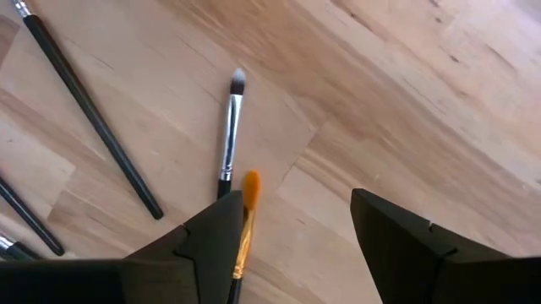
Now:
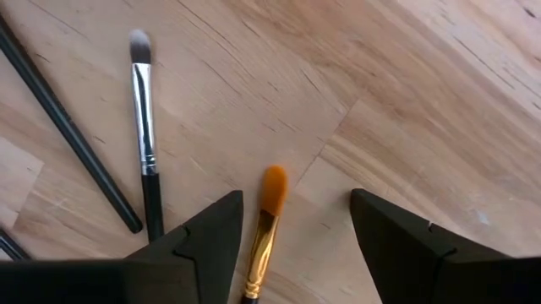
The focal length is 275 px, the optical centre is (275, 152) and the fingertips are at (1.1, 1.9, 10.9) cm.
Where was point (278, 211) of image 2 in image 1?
[253, 205]
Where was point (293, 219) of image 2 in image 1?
[273, 215]
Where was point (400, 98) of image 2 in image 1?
[358, 121]
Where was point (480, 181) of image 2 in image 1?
[424, 187]
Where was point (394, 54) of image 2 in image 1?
[354, 88]
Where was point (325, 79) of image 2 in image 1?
[300, 106]
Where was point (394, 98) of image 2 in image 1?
[354, 121]
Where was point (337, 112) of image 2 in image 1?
[309, 131]
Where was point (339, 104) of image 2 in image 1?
[311, 125]
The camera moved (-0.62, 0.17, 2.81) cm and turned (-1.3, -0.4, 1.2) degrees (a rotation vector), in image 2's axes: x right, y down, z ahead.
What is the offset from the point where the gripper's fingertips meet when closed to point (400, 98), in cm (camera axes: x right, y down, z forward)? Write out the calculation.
Same point in image 1: (358, 121)
Lens distortion: small
Corrected for the turn = (358, 121) rotated by (1.3, 0.4, -1.2) degrees = (360, 113)
Parallax in x = 360 - 400 = -40 px
Pixels from centre = 360 - 275 = 85 px
Depth = (focal length * move right - pixels from centre * move ahead) / parallax = (275 * (-0.62) - 85 * 2.81) / (-40) = (-170.5 - 238.85) / (-40) = -409.35 / (-40) = 10.2 cm
Right of the camera = (x - centre x) * depth / focal length = (400 - 275) * 10.2 / 275 = 4.6 cm
Down from the camera = (y - centre y) * depth / focal length = (98 - 152) * 10.2 / 275 = -2.0 cm
From the fingertips = (right, down, depth) - fingertips = (4.6, -2.0, 10.2) - (1.1, 1.9, 10.9) = (3.5, -3.9, -0.7) cm
Between the fingers? no
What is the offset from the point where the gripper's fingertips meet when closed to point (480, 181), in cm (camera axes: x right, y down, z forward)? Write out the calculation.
Same point in image 1: (424, 187)
Lens distortion: small
Corrected for the turn = (424, 187) rotated by (1.3, 0.4, -1.2) degrees = (427, 178)
Parallax in x = 427 - 480 = -53 px
Pixels from centre = 427 - 275 = 152 px
Depth = (focal length * move right - pixels from centre * move ahead) / parallax = (275 * (-0.62) - 152 * 2.81) / (-53) = (-170.5 - 427.12) / (-53) = -597.62 / (-53) = 11.3 cm
Right of the camera = (x - centre x) * depth / focal length = (480 - 275) * 11.3 / 275 = 8.4 cm
Down from the camera = (y - centre y) * depth / focal length = (181 - 152) * 11.3 / 275 = 1.2 cm
From the fingertips = (right, down, depth) - fingertips = (8.4, 1.2, 11.3) - (1.1, 1.9, 10.9) = (7.3, -0.7, 0.4) cm
Between the fingers? no
